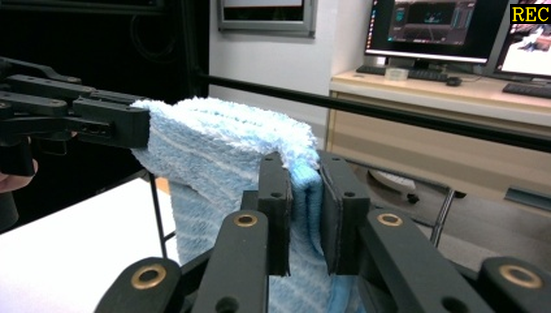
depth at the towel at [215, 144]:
5.1 inches
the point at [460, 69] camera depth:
61.5 inches
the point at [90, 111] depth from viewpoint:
6.1 inches
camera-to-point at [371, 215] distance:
2.7 inches
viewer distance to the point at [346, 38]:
55.4 inches
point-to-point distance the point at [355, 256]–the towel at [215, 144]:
3.1 inches
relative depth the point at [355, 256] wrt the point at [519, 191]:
-41.2 inches
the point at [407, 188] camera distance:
67.4 inches
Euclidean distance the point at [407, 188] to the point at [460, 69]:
28.7 inches
